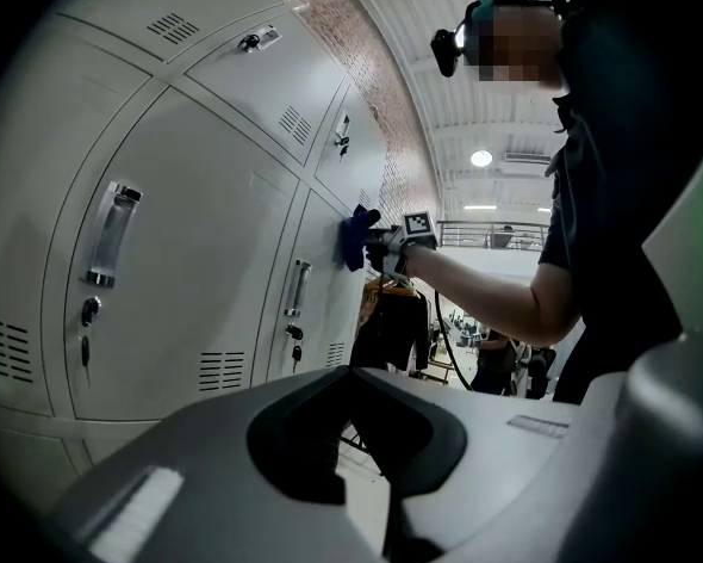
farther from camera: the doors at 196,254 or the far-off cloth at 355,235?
the far-off cloth
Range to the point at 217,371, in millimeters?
209mm
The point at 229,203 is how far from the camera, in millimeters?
210mm
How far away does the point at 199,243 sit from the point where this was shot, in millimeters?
184mm
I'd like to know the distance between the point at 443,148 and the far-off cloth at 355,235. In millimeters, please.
4918mm
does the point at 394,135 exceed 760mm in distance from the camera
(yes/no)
yes
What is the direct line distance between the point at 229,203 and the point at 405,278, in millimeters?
356mm
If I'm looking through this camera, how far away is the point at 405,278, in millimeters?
390mm
